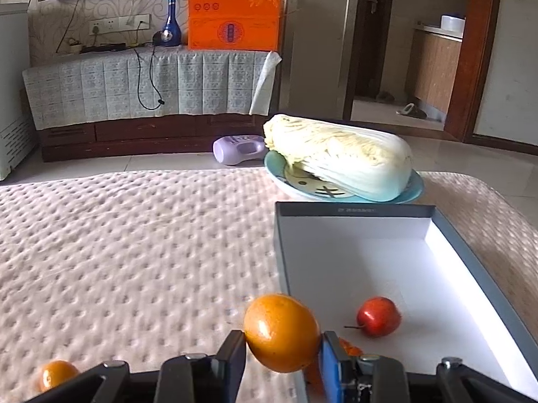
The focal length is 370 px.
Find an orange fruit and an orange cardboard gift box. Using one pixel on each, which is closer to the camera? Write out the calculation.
Orange fruit: pixel (282, 333), depth ≈ 13.8 cm
Orange cardboard gift box: pixel (233, 7), depth ≈ 134.4 cm
Depths: 13.8 < 134.4
Answer: orange fruit
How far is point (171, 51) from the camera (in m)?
1.45
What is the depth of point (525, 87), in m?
2.18
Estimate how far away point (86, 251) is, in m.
0.34
